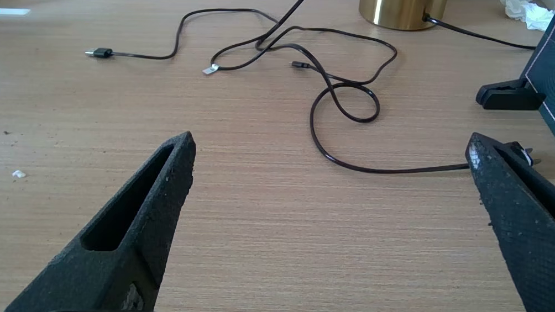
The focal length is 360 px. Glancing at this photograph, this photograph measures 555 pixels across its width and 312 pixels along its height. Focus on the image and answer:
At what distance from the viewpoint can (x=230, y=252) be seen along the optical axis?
0.856ft

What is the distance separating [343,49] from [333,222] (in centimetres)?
24.9

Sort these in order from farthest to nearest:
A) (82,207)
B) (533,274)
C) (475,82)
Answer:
(475,82) → (82,207) → (533,274)

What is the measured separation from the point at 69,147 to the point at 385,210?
0.958 feet

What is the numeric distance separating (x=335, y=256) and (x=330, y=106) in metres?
0.168

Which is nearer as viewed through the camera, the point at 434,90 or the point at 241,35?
the point at 434,90

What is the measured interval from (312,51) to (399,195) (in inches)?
9.00

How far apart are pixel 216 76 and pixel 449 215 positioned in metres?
0.283

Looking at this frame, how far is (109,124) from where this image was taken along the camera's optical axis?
0.364m

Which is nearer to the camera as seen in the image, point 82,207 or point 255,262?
point 255,262

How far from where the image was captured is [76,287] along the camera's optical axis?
6.7 cm

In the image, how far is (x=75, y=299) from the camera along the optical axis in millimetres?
65

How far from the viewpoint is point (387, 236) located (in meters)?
0.261

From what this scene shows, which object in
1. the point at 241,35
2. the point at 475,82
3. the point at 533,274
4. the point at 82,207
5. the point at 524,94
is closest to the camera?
the point at 533,274

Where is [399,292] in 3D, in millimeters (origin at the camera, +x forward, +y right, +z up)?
(233, 83, -92)

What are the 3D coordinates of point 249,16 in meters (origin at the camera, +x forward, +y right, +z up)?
(0.501, -0.038, 0.195)

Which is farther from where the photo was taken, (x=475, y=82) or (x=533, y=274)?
(x=475, y=82)

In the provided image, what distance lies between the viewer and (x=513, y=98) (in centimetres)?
34.2

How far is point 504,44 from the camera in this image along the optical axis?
16.66 inches

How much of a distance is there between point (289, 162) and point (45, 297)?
257mm

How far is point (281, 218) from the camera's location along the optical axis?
27.8 centimetres

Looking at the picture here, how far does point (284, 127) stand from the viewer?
347mm

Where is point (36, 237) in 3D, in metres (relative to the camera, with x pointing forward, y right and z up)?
(0.280, -0.180, -0.062)
